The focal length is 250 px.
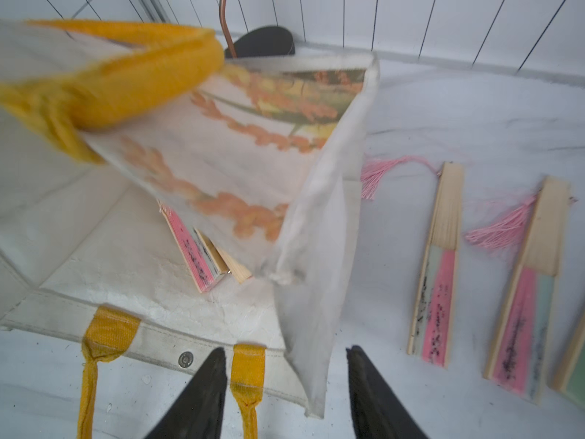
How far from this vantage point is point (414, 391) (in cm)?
22.6

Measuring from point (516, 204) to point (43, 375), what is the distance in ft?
1.93

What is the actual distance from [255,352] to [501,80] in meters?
0.47

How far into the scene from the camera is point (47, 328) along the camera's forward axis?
216mm

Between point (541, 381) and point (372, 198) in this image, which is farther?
point (372, 198)

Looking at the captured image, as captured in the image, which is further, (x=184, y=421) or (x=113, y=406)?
(x=113, y=406)

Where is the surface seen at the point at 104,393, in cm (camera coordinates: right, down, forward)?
(-21.4, 18.5, 27.4)

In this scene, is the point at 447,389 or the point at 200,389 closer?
the point at 200,389

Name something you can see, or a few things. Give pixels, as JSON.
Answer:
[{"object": "bag", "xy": [96, 228]}]

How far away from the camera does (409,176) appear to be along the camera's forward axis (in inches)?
12.32

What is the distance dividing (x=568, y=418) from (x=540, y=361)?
0.129ft

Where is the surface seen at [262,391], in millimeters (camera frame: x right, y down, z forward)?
(-30, 160, 245)

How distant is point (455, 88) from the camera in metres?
0.36

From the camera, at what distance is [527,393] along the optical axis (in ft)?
0.68

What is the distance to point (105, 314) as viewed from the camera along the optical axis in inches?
9.61

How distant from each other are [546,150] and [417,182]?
150 mm

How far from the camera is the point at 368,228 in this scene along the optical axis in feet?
0.97

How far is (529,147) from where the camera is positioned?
301 millimetres
